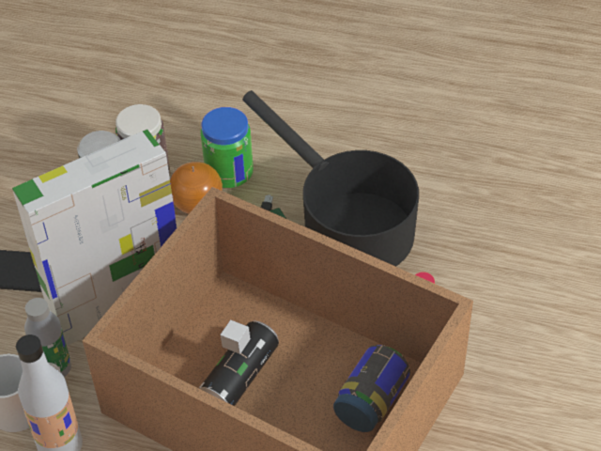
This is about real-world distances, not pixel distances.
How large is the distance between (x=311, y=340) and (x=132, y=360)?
31.2 cm

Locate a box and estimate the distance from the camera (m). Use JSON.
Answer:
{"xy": [97, 227], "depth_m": 1.687}

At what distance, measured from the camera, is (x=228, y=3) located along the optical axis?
90.38 inches

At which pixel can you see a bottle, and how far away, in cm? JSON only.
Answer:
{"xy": [48, 334], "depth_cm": 170.6}

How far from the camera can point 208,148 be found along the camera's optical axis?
1.95 metres

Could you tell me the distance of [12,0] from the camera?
2.31 metres

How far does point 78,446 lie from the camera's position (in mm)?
1700

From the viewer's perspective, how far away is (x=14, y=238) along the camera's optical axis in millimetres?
1951

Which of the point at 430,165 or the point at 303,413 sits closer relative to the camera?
the point at 303,413

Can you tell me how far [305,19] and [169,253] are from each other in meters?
0.71

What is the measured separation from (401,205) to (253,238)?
0.28 metres

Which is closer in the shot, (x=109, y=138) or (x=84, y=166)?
(x=84, y=166)

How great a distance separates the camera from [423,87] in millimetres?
2144

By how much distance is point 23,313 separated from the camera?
185.9 cm

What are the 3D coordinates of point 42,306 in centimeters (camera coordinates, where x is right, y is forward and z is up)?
(-34.0, 169.0, -10.7)

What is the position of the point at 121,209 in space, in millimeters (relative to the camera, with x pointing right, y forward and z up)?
(-236, 1688, 22)

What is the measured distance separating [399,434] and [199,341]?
376mm

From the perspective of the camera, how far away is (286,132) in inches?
76.13

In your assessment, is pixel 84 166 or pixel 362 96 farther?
pixel 362 96
